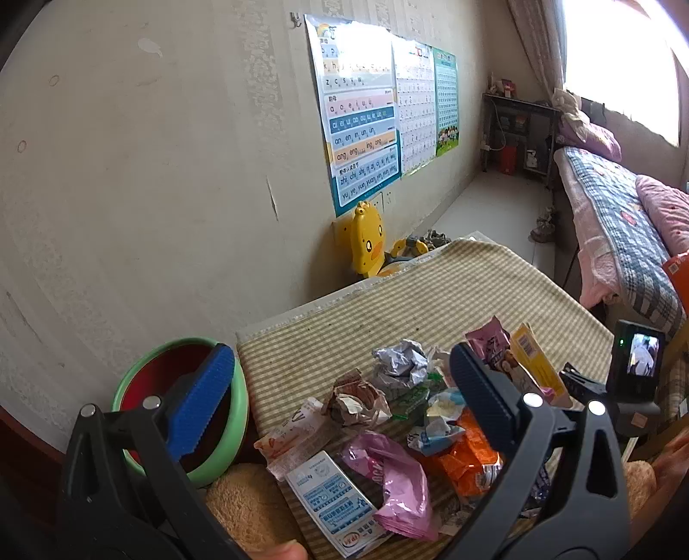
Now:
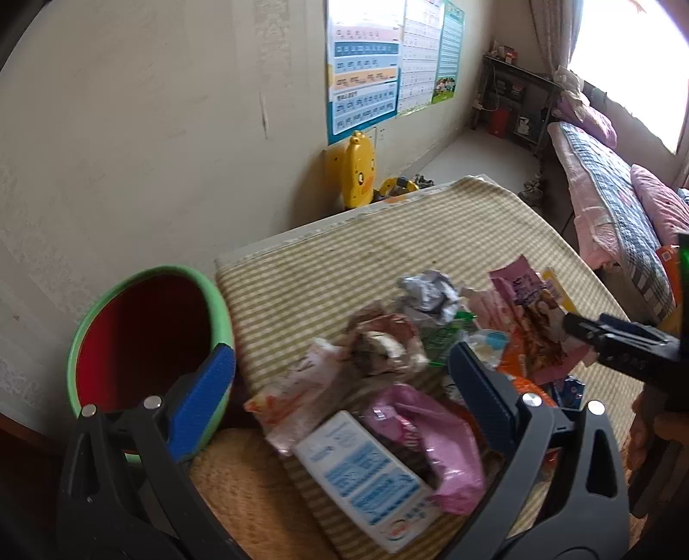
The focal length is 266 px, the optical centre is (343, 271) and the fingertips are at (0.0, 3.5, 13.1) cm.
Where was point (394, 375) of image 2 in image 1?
[363, 426]
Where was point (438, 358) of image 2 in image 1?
[404, 413]
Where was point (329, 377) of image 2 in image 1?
[316, 426]
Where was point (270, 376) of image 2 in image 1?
[275, 425]
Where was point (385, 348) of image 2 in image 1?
[346, 406]
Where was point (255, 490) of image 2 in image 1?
[255, 506]
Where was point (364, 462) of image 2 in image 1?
[332, 487]
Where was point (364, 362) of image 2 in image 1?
[336, 416]
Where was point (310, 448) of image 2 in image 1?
[296, 475]
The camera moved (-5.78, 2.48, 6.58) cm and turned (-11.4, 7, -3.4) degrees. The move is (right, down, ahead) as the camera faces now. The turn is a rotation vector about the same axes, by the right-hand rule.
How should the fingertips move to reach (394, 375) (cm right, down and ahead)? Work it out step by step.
In image 1: (363, 426)
Lens distortion: large, but it has little effect on this depth
Without the rotation = (363, 426) rotated by (11.4, -7, 3.4) degrees = (323, 362)
Parallax in x = 323 − 394 = -71 px
Pixels from centre = 323 − 343 = -20 px
Depth = (focal length × move right − pixels from centre × move ahead) ÷ parallax = (266 × (-5.78) − (-20) × 6.58) ÷ (-71) = (-1537.48 − (-131.6)) ÷ (-71) = -1405.88 ÷ (-71) = 19.8 cm
Right of the camera ≈ 4.1 cm
Down from the camera ≈ 8.4 cm
Offset = (right, down, depth) − fingertips = (4.1, 8.4, 19.8) − (0.0, 3.5, 13.1) = (4.1, 4.9, 6.7) cm
Would the fingertips close on that exact spot? no
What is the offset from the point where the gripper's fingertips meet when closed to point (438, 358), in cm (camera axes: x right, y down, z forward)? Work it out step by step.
In image 1: (404, 413)
Lens distortion: large, but it has little effect on this depth
Without the rotation = (404, 413) rotated by (11.4, -7, 3.4) degrees = (361, 351)
Parallax in x = 361 − 438 = -77 px
Pixels from centre = 361 − 343 = 18 px
Depth = (focal length × move right − pixels from centre × move ahead) ÷ parallax = (266 × (-5.78) − 18 × 6.58) ÷ (-77) = (-1537.48 − 118.44) ÷ (-77) = -1655.92 ÷ (-77) = 21.5 cm
Right of the camera ≈ 8.5 cm
Down from the camera ≈ 7.7 cm
Offset = (right, down, depth) − fingertips = (8.5, 7.7, 21.5) − (0.0, 3.5, 13.1) = (8.5, 4.2, 8.4) cm
Would the fingertips close on that exact spot? no
